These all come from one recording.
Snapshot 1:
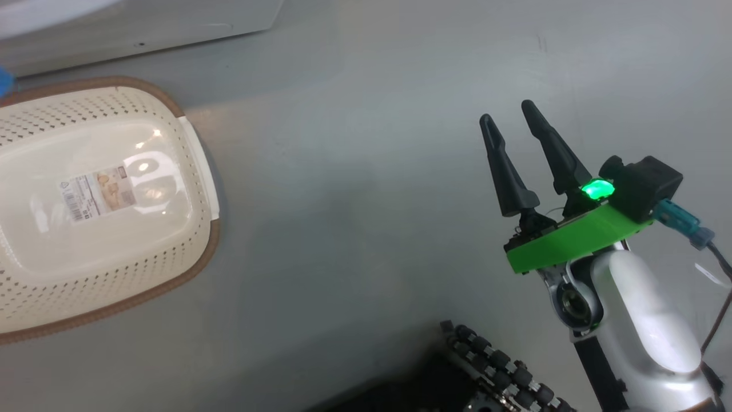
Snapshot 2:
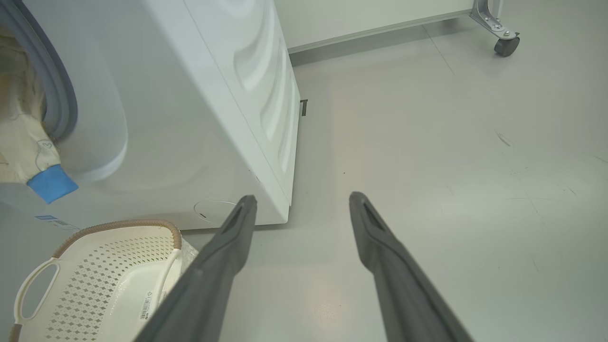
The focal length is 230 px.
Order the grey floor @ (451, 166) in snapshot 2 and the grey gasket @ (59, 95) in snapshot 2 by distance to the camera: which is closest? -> grey gasket
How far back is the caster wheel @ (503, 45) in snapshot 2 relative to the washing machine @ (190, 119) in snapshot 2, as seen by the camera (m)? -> 0.354
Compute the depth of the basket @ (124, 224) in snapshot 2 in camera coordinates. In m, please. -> 0.402
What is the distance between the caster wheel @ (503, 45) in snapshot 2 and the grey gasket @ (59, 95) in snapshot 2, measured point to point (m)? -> 0.921
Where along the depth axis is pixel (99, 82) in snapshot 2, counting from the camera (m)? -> 0.240
